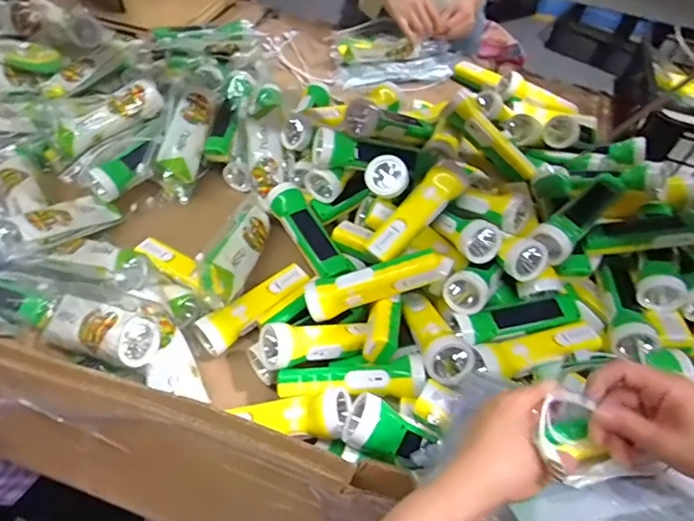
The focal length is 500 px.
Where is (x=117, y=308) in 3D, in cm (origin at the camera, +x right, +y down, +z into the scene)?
(-26.4, 5.5, 56.5)

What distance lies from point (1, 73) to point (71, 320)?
466 millimetres

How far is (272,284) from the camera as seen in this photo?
2.233 ft

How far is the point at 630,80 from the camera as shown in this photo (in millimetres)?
1006

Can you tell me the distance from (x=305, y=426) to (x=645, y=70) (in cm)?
90.1

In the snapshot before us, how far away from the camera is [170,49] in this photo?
33.39 inches

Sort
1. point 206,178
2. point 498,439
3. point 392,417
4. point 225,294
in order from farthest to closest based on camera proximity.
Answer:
point 206,178, point 225,294, point 392,417, point 498,439

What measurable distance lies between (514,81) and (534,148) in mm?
181

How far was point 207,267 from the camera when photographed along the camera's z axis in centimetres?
59.4

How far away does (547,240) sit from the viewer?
2.086 feet

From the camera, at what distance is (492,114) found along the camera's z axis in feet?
2.82

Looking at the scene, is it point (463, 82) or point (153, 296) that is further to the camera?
point (463, 82)

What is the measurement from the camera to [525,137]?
2.757 feet

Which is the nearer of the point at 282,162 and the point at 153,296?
the point at 153,296

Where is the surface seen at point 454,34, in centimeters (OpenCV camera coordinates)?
(22.4, -47.1, 103.7)

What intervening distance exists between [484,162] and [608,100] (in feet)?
1.57

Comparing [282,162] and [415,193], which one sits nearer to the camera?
[415,193]

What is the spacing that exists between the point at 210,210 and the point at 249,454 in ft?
1.52

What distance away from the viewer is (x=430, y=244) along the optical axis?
71.3 cm

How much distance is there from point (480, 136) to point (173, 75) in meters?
0.54

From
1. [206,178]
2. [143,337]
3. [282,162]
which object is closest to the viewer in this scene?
[143,337]

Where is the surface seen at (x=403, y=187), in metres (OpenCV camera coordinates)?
(0.074, -0.096, 0.657)

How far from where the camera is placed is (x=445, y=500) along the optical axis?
34.8cm
